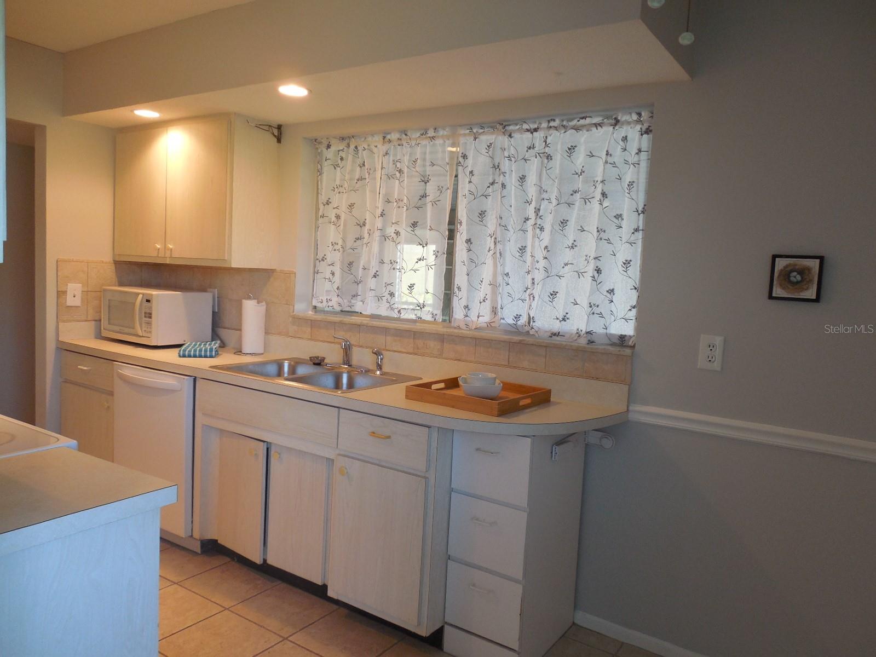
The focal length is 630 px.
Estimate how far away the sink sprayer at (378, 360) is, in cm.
294.6
